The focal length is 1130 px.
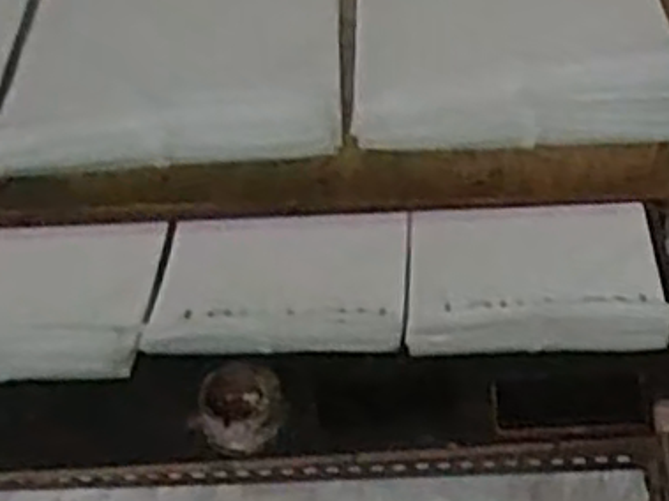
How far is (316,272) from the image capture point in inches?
56.94

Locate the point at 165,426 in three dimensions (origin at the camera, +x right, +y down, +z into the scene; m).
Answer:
(-0.197, 0.205, 1.331)

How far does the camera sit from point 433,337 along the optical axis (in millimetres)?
1323

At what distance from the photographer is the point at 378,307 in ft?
4.492

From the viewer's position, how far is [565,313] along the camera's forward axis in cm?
135.1

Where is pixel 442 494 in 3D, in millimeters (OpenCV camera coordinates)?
(155, 353, 1610)

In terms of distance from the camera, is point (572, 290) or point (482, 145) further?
point (572, 290)

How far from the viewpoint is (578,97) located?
992mm

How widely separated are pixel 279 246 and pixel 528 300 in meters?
0.333

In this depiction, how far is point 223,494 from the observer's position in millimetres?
1588

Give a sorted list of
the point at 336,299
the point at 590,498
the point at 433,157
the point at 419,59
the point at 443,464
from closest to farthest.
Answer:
the point at 433,157, the point at 419,59, the point at 443,464, the point at 336,299, the point at 590,498

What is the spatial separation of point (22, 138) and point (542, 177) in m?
0.469

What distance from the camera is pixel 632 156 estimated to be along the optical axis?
0.991 meters

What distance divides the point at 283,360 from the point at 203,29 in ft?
1.194

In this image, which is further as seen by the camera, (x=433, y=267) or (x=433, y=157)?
(x=433, y=267)

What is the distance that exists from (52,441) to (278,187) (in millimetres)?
525

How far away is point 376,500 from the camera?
1.605 m

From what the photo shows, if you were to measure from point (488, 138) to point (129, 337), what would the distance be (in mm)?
543

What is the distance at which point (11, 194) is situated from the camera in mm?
1033

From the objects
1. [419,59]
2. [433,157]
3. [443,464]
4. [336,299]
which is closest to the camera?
[433,157]

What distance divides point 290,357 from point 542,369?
288 millimetres

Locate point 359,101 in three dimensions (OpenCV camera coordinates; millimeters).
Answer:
(24, -139, 1076)
